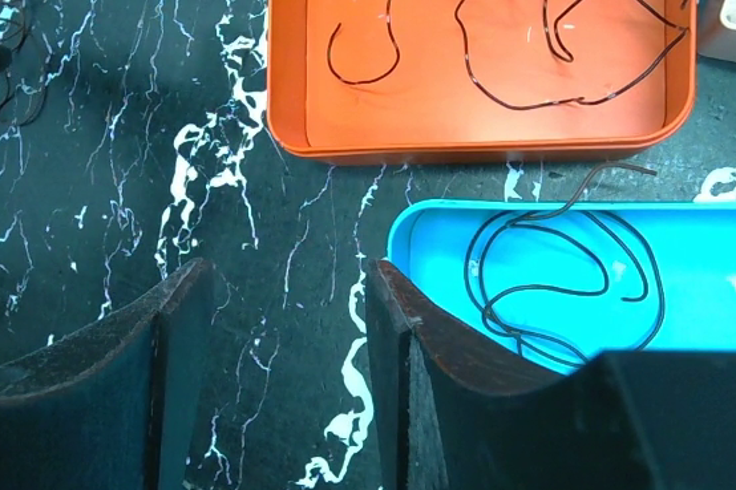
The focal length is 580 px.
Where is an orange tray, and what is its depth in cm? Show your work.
Position in the image: (482, 150)
Edge pixels: (269, 21), (696, 21)
Size in pixels = 696 - 269 = 427 px
True size ≈ 18.8 cm
Depth = focal length × true size / size in pixels = 580 × 18.8 / 427 = 25.5 cm
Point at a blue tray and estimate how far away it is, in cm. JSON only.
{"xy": [735, 276], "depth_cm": 26.0}
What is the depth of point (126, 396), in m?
0.08
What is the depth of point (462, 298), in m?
0.30
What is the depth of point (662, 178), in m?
0.27
